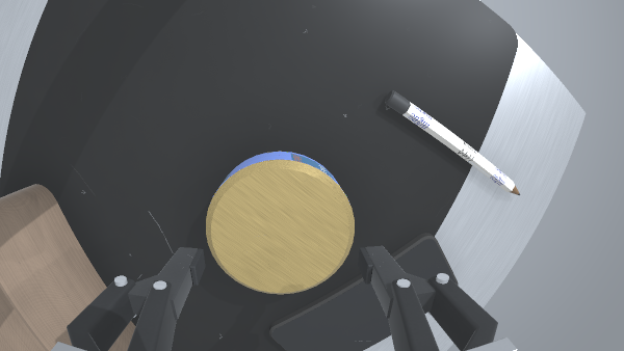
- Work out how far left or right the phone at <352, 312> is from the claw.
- right by 5.2 cm
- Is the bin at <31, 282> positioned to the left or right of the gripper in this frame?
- left
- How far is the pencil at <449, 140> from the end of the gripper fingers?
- 13.6 cm
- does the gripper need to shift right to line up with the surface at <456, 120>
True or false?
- true
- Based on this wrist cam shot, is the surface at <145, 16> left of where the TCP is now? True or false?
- true
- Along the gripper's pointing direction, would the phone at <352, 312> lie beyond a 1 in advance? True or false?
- true
